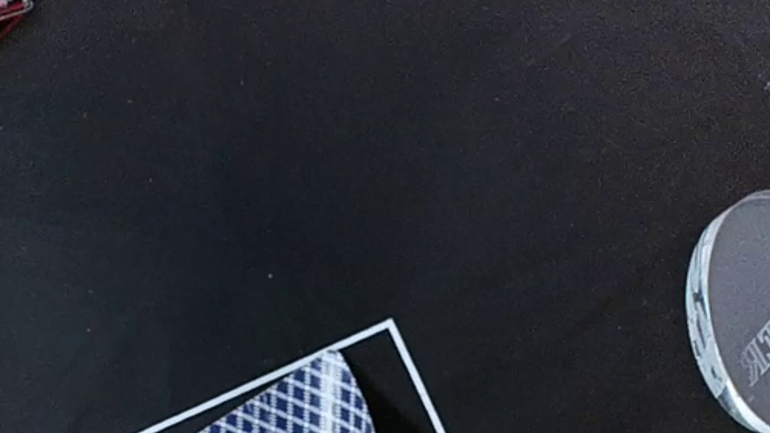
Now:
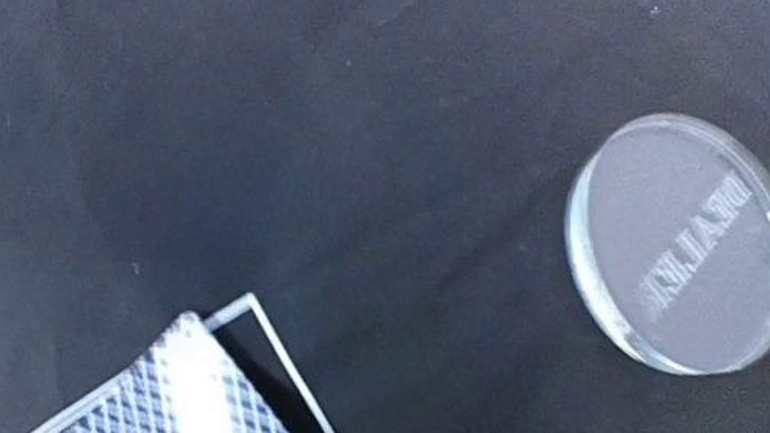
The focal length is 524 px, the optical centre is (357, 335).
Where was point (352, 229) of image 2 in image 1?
[493, 266]
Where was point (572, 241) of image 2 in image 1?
[690, 302]
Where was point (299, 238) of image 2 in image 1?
[442, 268]
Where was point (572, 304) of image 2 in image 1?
[684, 361]
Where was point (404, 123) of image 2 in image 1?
[546, 167]
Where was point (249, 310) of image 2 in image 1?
[387, 336]
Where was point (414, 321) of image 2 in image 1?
[546, 363]
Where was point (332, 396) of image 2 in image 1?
[461, 428]
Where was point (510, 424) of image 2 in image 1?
out of view
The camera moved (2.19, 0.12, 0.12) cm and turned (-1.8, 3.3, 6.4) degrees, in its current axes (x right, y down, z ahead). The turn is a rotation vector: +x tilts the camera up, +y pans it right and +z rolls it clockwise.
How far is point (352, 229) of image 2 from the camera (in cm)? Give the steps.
In image 1: (493, 266)
Lens distortion: small
With the camera's turn undone = (493, 266) rotated by (1.8, -3.3, -6.4) degrees = (453, 237)
Disparity in x = 453 - 352 = 101 px
Pixels from centre = 453 - 357 = 96 px
Depth = (focal length * move right - pixels from centre * move ahead) / disparity = (524 * 2.19 - 96 * 0.12) / 101 = (1147.56 - 11.52) / 101 = 1136.04 / 101 = 11.2 cm
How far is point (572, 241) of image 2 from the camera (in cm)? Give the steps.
In image 1: (690, 302)
Lens distortion: too large to triangulate
Depth by eye ≈ 10.5 cm
